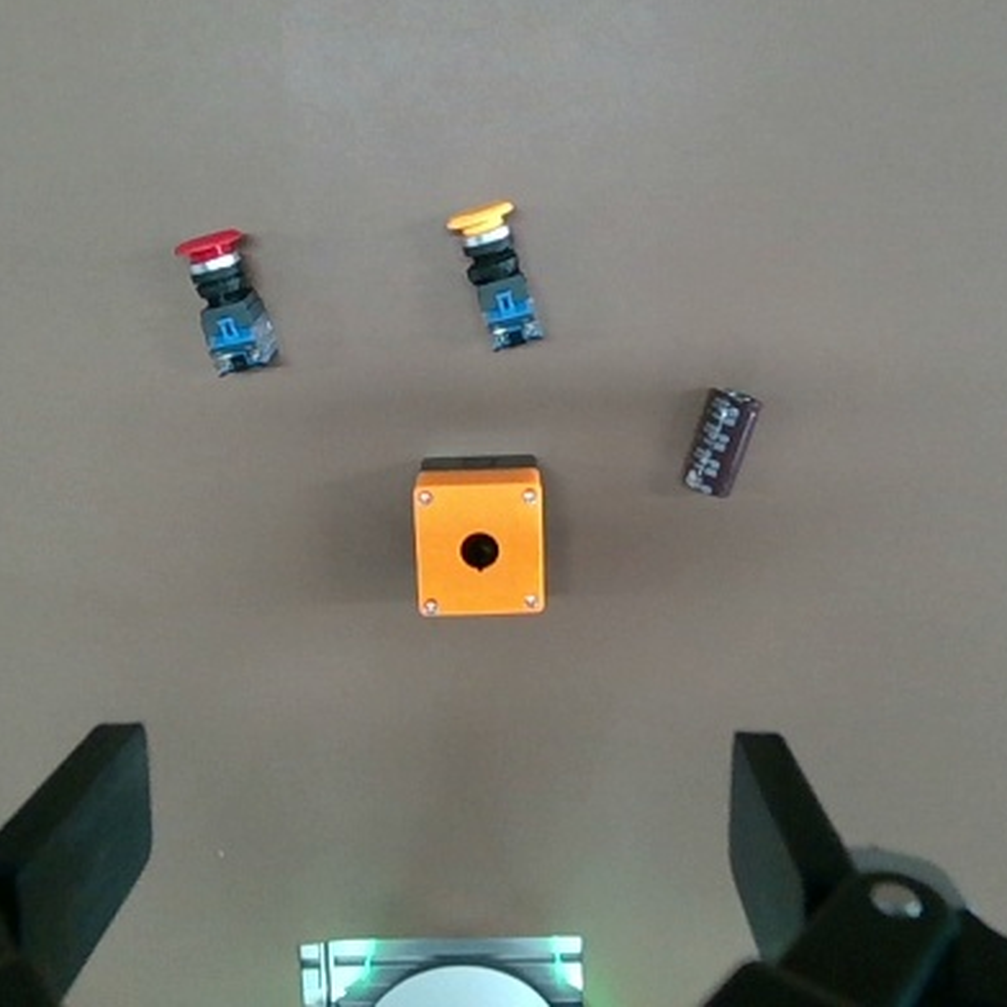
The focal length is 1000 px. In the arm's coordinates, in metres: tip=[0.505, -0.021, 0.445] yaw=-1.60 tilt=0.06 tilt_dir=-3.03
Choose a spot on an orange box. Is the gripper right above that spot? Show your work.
Orange box: pixel (476, 507)
Spot straight below the gripper: (482, 361)
Offset right in the image ≈ -0.005 m
Offset up in the image ≈ -0.074 m
Image right, in the arm's axes = (cos(yaw), sin(yaw)) = (cos(-1.60), sin(-1.60)) = (-0.029, -1.000)
Image up, in the arm's axes = (-sin(yaw), cos(yaw)) = (1.000, -0.029)
Move = offset right * image right + offset up * image up = -0.005 * (-0.029, -1.000) + (-0.074) * (1.000, -0.029) = (-0.074, 0.007) m
Target = tip + move = (0.505, -0.021) + (-0.074, 0.007) = (0.431, -0.014) m
Length of the move = sqrt((-0.074)^2 + 0.007^2) = 0.074 m
Lined up (within 0.02 m)? 0.074 >= 0.02, so no
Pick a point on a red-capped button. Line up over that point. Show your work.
Red-capped button: pixel (209, 247)
Spot straight below the gripper: (482, 361)
Offset right in the image ≈ -0.151 m
Offset up in the image ≈ 0.072 m
Image right, in the arm's axes = (cos(yaw), sin(yaw)) = (cos(-1.60), sin(-1.60)) = (-0.029, -1.000)
Image up, in the arm's axes = (-sin(yaw), cos(yaw)) = (1.000, -0.029)
Move = offset right * image right + offset up * image up = -0.151 * (-0.029, -1.000) + 0.072 * (1.000, -0.029) = (0.076, 0.149) m
Target = tip + move = (0.505, -0.021) + (0.076, 0.149) = (0.581, 0.128) m
Length of the move = sqrt(0.076^2 + 0.149^2) = 0.167 m
Lined up before the move (within 0.02 m)? 0.167 >= 0.02, so no
